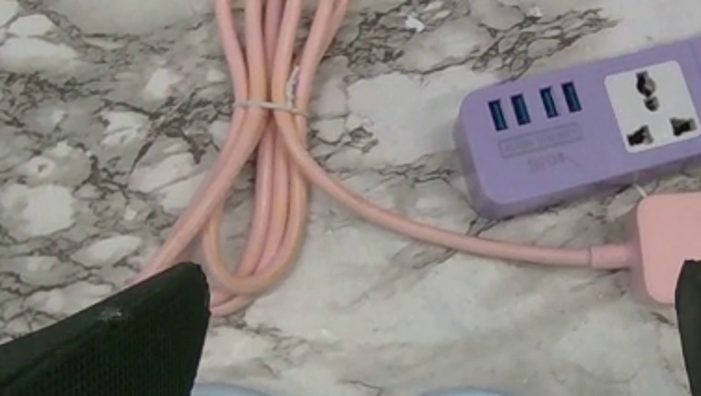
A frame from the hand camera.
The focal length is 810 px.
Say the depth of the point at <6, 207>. 35.2 cm
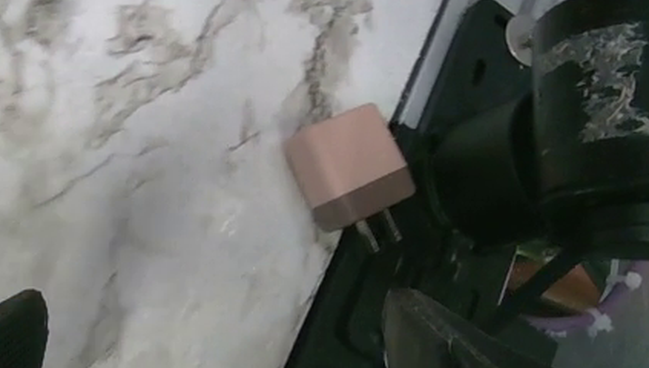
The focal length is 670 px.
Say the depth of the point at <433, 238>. 31.8 cm
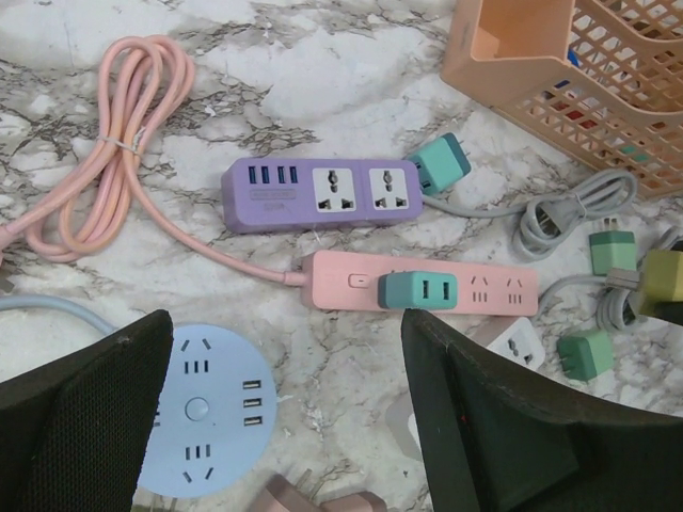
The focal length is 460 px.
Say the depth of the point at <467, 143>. 46.3 cm
